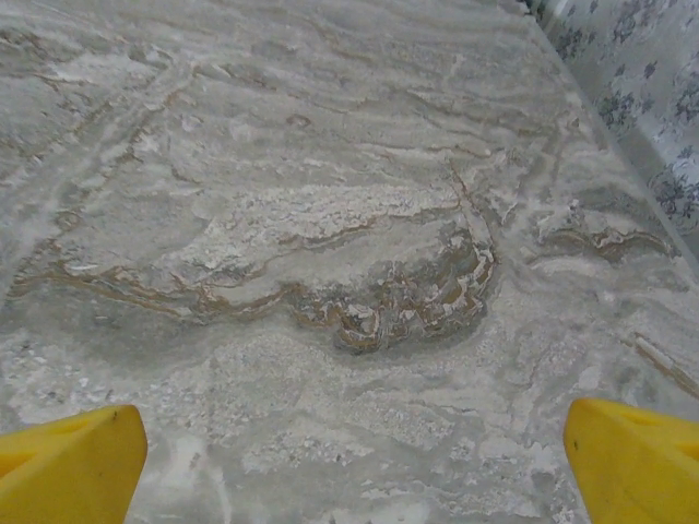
1. Distance of pixel 572,301 from camera < 0.1 meters?
No.
2. Pixel 70,265 is how far from the camera? Reply in plain English.
It's roughly 0.179 meters from the lens.
3. Estimate the distance from the camera to pixel 256,103. Reply in plain English.
Its depth is about 0.262 meters.
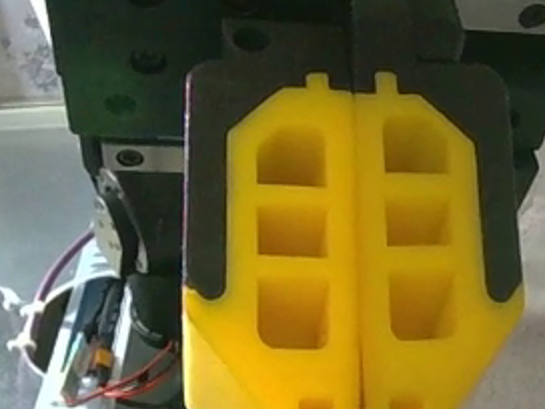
4. Distance of pixel 119,111 from camera < 0.3 meters?
Yes.
5. Pixel 155,251 is how far from the camera? Reply in plain English.
It's roughly 0.419 meters from the lens.
6. Estimate the distance from the camera to pixel 207,219. Reply in plain English.
Its depth is about 0.114 meters.
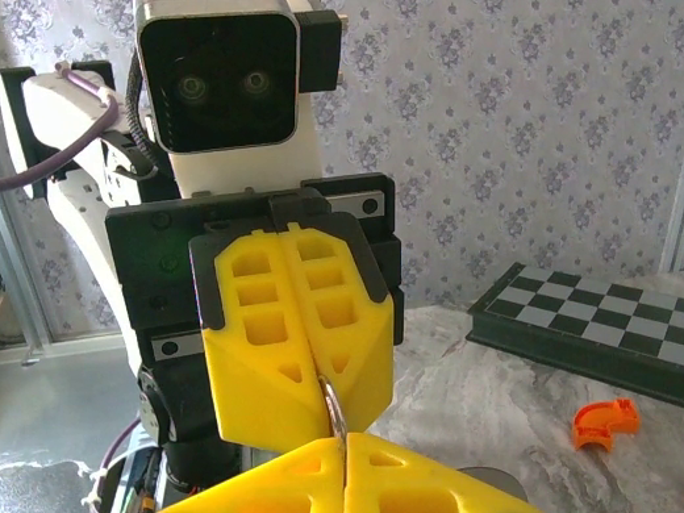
7. Distance of pixel 265,433 from camera < 0.05 meters?
No.
8. Pixel 120,438 is how far from the camera? Reply in plain English.
It's roughly 0.528 meters from the lens.
9. Estimate the distance from the camera to pixel 525,287. Reply in plain English.
Its depth is about 0.717 meters.
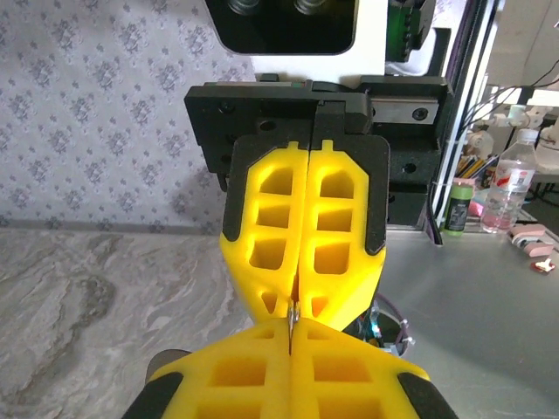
10. Distance of pixel 223,69 from camera < 0.43 meters?
No.
11. Pixel 545,135 is how far from the camera? Reply in plain English.
It's roughly 1.079 meters from the lens.
12. Estimate the distance from the camera to pixel 52,250. Reply in plain English.
Its depth is about 0.623 meters.
